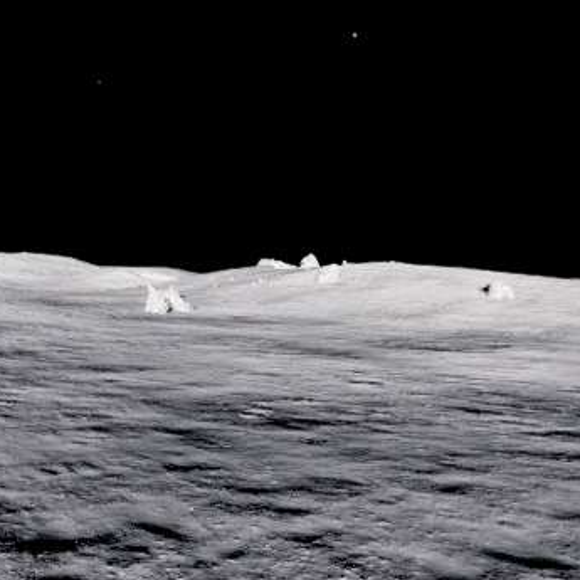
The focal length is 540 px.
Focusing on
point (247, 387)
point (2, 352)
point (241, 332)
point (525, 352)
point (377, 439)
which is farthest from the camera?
point (241, 332)

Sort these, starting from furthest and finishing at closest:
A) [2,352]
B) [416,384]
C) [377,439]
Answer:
[2,352] → [416,384] → [377,439]

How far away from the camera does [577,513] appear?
10622mm

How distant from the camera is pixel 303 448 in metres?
13.9

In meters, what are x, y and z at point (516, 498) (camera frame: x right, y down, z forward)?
(4.52, 4.21, 11.23)

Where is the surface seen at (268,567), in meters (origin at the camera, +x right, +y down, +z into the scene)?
(-0.34, 3.94, 7.73)

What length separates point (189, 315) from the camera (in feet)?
201

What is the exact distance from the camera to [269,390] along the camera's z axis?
2181 cm

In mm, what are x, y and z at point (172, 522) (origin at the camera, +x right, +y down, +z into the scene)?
(-1990, 3886, 8980)

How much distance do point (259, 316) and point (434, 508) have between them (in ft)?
170

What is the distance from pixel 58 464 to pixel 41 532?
3.32 m

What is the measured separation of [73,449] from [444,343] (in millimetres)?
35650

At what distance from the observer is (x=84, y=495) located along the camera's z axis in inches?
388

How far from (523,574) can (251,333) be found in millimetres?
38295

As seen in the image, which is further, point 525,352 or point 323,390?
point 525,352

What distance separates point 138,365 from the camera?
2669 centimetres

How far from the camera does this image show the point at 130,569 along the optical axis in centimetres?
740

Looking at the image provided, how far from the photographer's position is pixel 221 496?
10.2 meters

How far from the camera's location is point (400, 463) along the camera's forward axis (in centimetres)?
1312

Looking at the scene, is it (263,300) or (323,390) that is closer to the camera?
(323,390)

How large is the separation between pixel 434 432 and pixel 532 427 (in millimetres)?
3754

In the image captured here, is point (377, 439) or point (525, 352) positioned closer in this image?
point (377, 439)

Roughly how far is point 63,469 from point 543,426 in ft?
48.6
